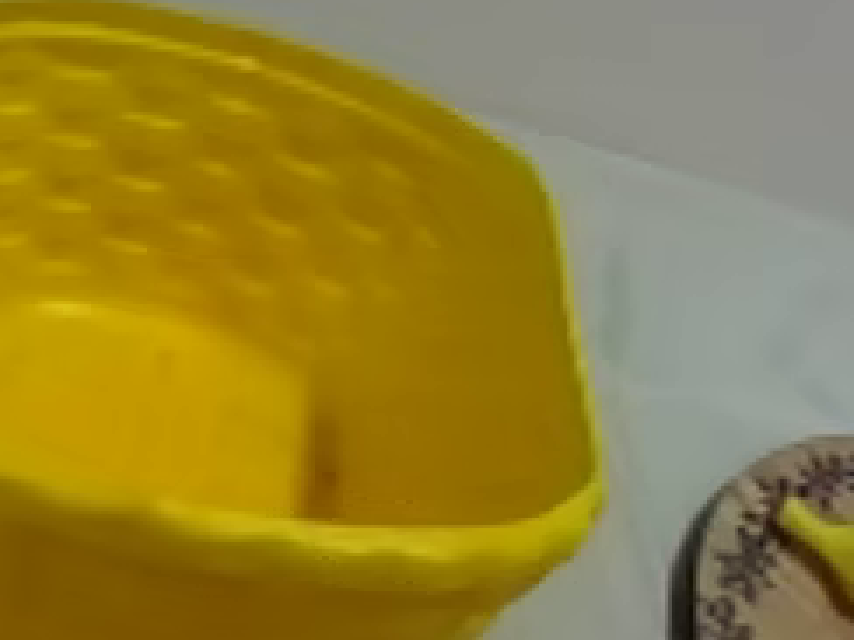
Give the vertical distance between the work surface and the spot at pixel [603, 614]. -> 0.0 in
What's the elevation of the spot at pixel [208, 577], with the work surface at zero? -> 3.9 in
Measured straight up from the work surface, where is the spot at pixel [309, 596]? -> 3.8 in
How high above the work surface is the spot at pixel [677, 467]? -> 0.0 in
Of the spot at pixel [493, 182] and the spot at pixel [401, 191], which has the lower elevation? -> the spot at pixel [401, 191]
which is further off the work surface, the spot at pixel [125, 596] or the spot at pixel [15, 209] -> the spot at pixel [125, 596]
